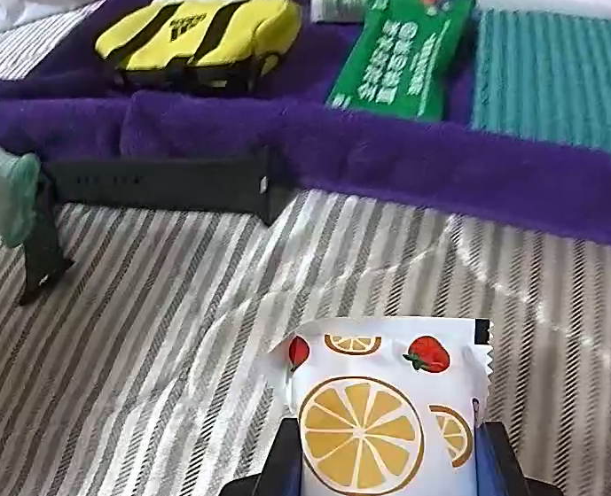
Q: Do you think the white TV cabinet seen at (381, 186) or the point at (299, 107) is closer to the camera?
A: Not in view.
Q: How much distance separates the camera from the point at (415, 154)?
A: 19.2 cm.
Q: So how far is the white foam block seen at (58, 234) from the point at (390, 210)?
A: No white foam block in view.
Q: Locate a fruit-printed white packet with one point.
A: (382, 448)
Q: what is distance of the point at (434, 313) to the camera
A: 18.1 cm.
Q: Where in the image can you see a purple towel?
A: (471, 174)
